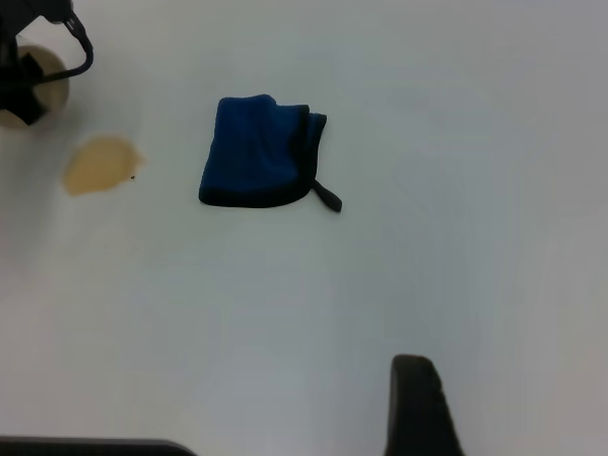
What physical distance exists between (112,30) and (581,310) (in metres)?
0.559

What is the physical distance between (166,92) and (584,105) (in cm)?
42.0

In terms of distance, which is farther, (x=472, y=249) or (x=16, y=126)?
(x=16, y=126)

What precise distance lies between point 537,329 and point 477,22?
1.182 ft

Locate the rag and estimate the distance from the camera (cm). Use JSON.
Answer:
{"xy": [259, 148], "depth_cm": 58.9}

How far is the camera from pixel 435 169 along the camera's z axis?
58.3 centimetres

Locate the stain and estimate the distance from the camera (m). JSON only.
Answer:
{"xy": [100, 164], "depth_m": 0.598}

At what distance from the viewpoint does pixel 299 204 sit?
567 mm

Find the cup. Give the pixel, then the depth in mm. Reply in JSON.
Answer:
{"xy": [50, 93], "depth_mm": 594}

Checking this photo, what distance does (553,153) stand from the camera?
0.588 meters

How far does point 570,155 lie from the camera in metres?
0.586

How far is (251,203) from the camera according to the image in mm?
565

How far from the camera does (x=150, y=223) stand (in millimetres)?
560

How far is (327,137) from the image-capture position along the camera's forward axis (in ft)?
1.995

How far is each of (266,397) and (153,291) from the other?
0.440 ft

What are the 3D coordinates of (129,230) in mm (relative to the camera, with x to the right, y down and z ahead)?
(-158, 2, 557)

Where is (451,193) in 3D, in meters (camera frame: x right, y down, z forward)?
(0.134, -0.032, 0.569)

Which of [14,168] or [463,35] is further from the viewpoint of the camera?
[463,35]

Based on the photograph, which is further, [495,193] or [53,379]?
[495,193]

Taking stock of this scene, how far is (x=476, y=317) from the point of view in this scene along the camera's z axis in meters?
0.504
